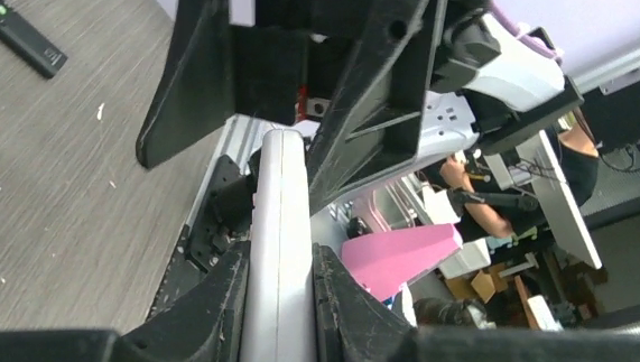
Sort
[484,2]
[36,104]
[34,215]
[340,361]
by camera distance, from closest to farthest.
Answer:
1. [340,361]
2. [484,2]
3. [34,215]
4. [36,104]

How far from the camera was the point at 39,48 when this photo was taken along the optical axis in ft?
1.512

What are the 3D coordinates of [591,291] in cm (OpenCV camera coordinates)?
(227.2, 93.6, 419.3)

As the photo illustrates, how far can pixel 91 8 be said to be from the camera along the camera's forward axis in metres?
0.577

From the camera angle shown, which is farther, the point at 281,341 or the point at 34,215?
the point at 34,215

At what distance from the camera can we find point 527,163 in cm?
105.2

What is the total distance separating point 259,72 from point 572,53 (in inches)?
28.42

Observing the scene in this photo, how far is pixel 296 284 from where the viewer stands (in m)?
0.111

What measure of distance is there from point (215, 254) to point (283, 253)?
463 mm

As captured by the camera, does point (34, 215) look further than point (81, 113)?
No

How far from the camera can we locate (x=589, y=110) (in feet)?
3.104

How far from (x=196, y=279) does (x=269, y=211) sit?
42.4 cm

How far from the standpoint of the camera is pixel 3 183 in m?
0.380

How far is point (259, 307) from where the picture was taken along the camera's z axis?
10.4 cm

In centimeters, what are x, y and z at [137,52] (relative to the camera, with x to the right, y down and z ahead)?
(-24.2, -17.0, 62.4)

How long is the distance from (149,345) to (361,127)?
14.5 centimetres

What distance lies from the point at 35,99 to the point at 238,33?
0.996 ft

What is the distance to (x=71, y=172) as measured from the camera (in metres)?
0.446

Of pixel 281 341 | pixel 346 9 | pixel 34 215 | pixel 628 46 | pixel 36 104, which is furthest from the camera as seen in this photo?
pixel 628 46

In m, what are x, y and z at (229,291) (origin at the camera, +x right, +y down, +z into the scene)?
(-0.019, 0.023, 0.099)

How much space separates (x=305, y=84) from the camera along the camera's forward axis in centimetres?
25.2

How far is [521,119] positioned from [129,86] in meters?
0.455

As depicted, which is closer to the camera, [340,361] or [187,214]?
[340,361]
